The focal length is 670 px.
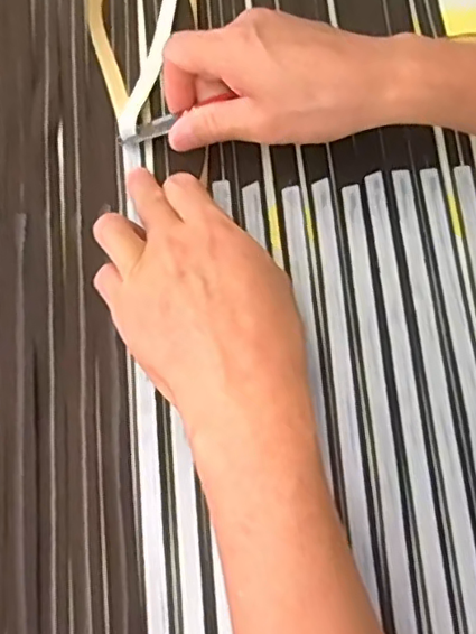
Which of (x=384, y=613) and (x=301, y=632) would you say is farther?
(x=384, y=613)

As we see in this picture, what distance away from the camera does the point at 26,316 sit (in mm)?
370

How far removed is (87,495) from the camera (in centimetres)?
35.7

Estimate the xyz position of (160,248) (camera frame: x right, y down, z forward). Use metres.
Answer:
(-0.036, -0.033, 0.311)

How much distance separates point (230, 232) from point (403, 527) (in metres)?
0.172

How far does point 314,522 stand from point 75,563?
0.149m

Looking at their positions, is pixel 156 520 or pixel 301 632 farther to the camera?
pixel 156 520

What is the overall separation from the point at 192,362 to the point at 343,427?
0.111 m

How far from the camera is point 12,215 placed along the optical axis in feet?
1.248

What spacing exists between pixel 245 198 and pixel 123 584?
0.687 ft

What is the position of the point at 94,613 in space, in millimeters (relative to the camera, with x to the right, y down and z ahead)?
(-69, 141, 347)

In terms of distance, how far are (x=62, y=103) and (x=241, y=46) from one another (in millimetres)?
131

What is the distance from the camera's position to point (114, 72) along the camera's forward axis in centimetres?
39.3

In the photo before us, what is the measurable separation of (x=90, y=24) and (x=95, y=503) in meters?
0.279

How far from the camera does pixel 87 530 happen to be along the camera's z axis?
35.4 centimetres

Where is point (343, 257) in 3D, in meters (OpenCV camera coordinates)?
(0.059, -0.034, 0.371)

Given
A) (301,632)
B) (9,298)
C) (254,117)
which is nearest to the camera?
(301,632)

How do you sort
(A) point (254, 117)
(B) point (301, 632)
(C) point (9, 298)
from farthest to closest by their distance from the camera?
(C) point (9, 298) > (A) point (254, 117) > (B) point (301, 632)

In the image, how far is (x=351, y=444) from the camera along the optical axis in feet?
1.173

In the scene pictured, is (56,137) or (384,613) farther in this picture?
(56,137)

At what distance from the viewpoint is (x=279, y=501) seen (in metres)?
0.261

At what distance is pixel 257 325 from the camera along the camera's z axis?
0.282 m

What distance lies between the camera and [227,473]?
27.0 cm
